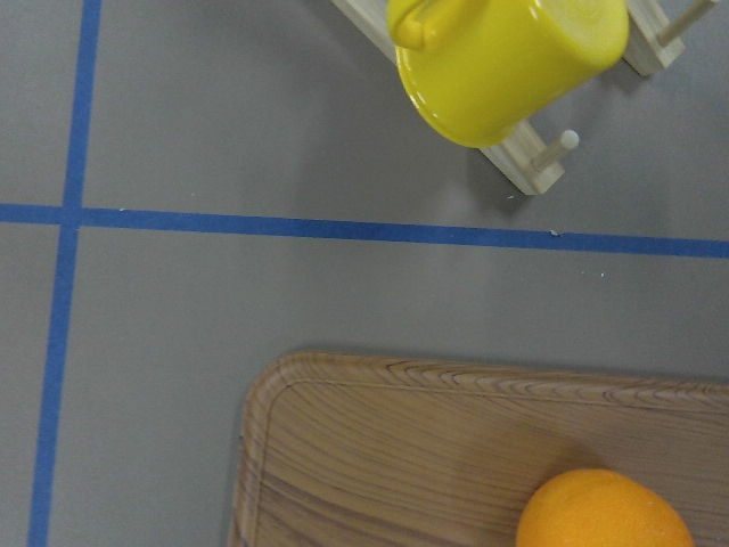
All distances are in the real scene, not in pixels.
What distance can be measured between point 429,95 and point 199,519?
243mm

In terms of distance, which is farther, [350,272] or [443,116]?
[350,272]

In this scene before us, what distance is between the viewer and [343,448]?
271mm

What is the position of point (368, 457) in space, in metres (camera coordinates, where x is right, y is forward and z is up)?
(0.002, 0.271, -0.093)

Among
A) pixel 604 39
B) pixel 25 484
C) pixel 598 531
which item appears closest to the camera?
pixel 604 39

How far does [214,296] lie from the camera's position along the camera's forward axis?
0.29 metres

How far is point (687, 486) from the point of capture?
0.28m

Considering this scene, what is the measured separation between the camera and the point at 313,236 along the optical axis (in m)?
0.29

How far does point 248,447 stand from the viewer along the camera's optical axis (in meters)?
0.27

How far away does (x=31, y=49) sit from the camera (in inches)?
11.50

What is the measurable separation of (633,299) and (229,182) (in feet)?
0.78

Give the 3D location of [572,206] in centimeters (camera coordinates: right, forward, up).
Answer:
(11.9, 30.2, 3.9)

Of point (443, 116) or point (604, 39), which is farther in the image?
point (443, 116)

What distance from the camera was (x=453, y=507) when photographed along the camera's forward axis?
27.2 centimetres

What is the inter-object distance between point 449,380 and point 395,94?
0.16m

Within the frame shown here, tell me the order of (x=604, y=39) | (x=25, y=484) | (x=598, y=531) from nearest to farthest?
(x=604, y=39) → (x=598, y=531) → (x=25, y=484)

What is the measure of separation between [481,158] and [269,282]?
0.14 m

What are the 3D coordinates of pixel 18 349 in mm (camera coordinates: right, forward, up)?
(-185, 282, -39)

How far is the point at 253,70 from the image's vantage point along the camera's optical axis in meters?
0.30

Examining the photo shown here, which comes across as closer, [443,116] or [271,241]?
[443,116]

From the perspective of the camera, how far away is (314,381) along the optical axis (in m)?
0.27

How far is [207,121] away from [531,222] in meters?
0.19

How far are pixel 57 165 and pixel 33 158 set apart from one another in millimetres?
14
